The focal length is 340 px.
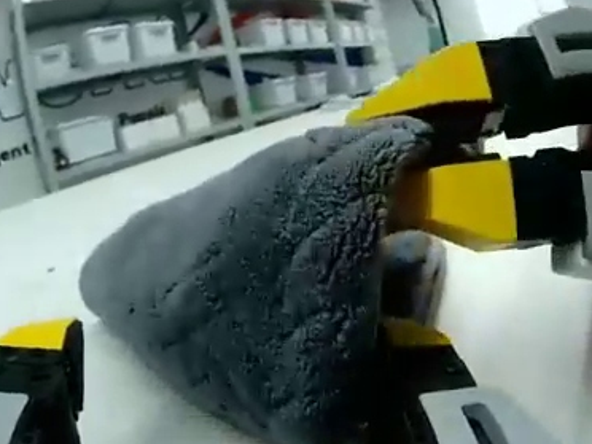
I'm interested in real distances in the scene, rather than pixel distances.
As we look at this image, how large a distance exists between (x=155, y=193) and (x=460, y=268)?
0.495 meters

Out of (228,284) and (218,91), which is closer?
(228,284)

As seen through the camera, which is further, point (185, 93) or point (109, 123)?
point (185, 93)

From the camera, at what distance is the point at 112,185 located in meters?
0.703

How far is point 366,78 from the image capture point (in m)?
4.157

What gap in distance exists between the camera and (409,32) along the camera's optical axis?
4847 millimetres

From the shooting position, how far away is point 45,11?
139.1 centimetres

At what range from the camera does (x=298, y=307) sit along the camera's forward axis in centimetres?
9.0

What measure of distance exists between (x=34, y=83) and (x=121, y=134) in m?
0.776

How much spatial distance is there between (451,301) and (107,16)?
9.372ft

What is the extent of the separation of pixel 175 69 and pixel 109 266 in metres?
2.956

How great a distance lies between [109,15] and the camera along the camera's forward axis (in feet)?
6.365

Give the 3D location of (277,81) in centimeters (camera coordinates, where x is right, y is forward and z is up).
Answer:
(-13.2, 285.8, 124.6)

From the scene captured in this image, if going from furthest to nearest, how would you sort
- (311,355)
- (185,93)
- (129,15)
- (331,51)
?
(331,51), (185,93), (129,15), (311,355)

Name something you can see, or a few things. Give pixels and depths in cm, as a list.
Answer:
- towel (260,287): 9.6 cm

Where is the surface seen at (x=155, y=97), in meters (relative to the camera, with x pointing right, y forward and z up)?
(-1.160, 2.519, 1.035)

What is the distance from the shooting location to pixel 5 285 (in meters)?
0.260

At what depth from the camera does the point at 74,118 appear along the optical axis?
2.040 metres
